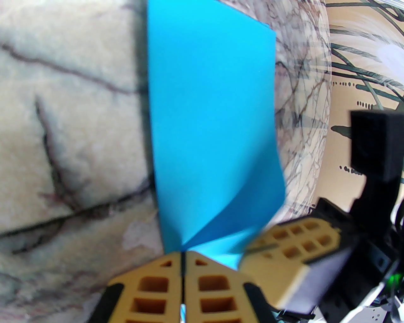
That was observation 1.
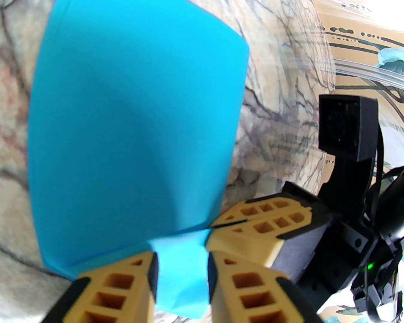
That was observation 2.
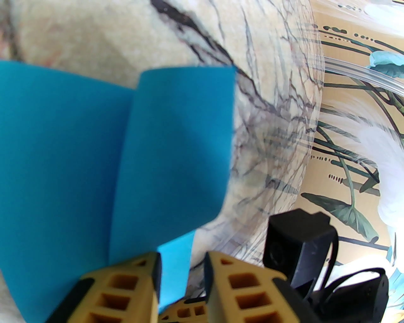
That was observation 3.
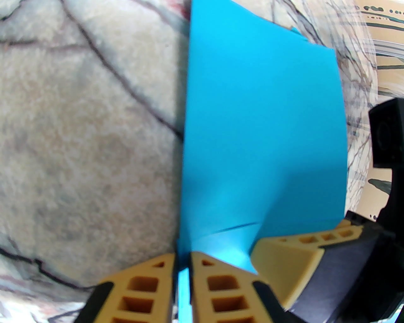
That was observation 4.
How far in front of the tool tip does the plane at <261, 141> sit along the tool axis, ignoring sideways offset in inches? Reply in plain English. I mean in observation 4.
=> The fingertips would draw level with the plane at <261, 141> after a forward move of 0.9 inches.
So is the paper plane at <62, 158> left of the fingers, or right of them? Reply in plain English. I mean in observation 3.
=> The paper plane at <62, 158> lies to the gripper's left.
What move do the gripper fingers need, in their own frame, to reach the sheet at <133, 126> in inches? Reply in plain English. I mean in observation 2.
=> To touch the sheet at <133, 126>, the robot must shift its gripper 0.4 inches to the left, 2.3 inches up and 0.2 inches forward.
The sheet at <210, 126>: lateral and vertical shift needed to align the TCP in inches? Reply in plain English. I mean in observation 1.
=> The horizontal and vertical correction to target the sheet at <210, 126> is 0.7 inches to the right and 2.2 inches up.
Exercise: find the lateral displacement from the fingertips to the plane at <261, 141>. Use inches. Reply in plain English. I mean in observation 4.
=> The off-center distance of the plane at <261, 141> from the gripper centerline is 1.7 inches to the right.
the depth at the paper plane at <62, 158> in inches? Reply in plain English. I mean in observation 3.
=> Measured from the camera, the paper plane at <62, 158> is 1.8 inches away.
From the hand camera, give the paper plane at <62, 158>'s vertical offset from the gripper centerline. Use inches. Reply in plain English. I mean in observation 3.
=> For the arm to point straight at the paper plane at <62, 158>, its up/down shift in the gripper's own frame is 2.4 inches up.
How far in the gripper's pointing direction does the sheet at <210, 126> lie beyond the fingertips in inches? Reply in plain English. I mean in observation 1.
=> Projected onto the approach axis, the distance from the fingertips to the sheet at <210, 126> comes to 0.7 inches.
